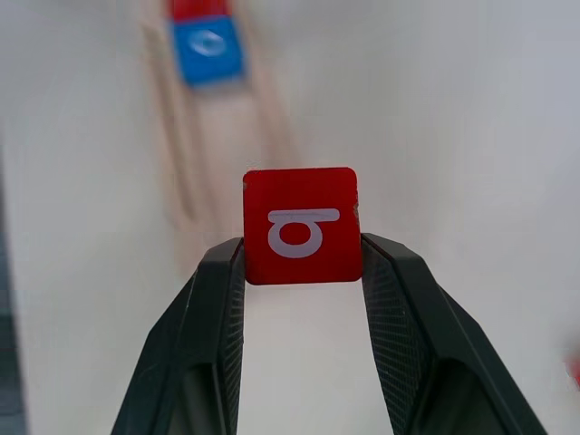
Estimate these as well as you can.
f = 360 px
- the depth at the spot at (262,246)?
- 9.6 centimetres
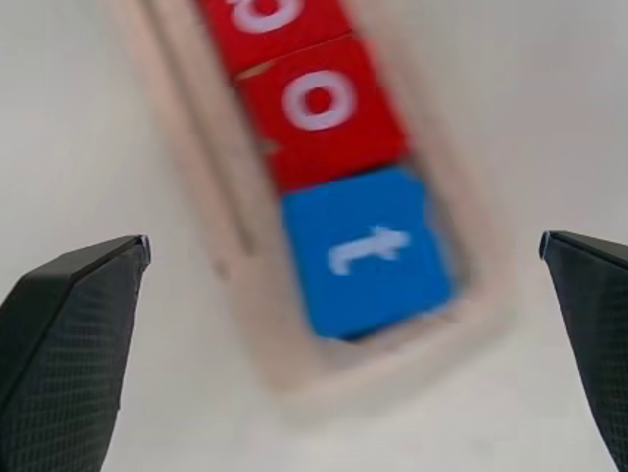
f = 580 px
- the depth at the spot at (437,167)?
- 13.9 centimetres
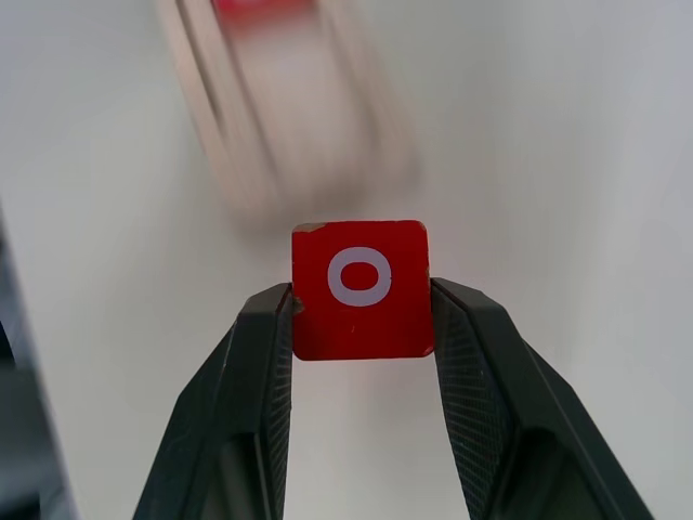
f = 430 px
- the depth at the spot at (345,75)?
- 15.0 centimetres
